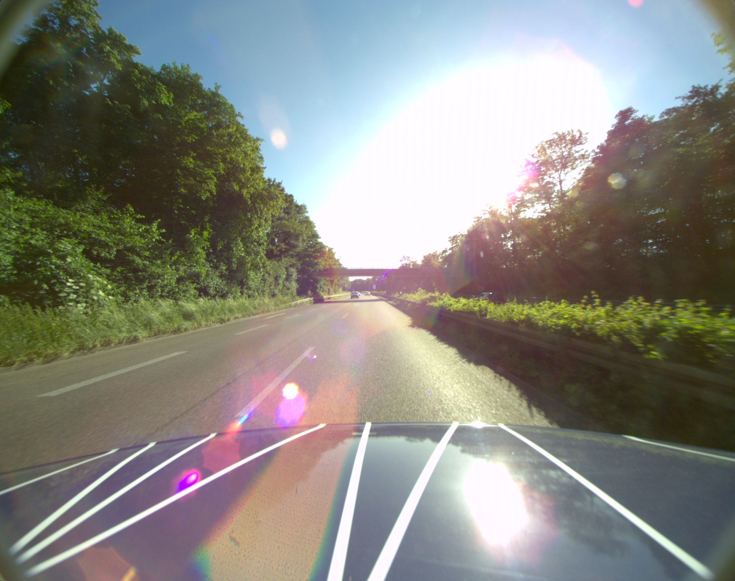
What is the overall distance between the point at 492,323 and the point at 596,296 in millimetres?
22657

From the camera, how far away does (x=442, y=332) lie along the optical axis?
961 centimetres

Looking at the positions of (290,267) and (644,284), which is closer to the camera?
(644,284)

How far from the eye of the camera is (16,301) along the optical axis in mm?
7958

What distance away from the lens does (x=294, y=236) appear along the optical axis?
139 ft

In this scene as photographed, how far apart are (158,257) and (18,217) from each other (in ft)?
17.1

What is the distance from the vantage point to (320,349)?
7683mm

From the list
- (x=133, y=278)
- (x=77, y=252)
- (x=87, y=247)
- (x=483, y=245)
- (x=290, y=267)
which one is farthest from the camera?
(x=483, y=245)

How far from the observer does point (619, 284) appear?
23.4 metres

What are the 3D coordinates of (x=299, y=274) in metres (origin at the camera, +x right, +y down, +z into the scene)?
(-12.50, -3.42, 46.34)

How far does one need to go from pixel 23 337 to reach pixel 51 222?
7398 mm

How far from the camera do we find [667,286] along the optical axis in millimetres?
18841

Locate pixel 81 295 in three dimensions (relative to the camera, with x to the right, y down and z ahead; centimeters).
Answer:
(-1050, 7, 943)

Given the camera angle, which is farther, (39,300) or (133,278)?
(133,278)

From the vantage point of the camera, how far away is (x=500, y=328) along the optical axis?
593cm

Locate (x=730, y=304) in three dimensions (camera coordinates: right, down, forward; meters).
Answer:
(19.88, 0.61, 14.17)

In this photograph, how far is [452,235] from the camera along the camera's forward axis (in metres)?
70.1

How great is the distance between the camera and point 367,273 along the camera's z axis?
5435cm

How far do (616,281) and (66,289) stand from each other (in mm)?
33951

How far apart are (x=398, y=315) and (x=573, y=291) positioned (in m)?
20.6

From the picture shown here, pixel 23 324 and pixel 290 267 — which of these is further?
pixel 290 267

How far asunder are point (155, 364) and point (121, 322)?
441 cm

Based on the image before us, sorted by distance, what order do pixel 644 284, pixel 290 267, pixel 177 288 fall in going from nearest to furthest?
1. pixel 177 288
2. pixel 644 284
3. pixel 290 267
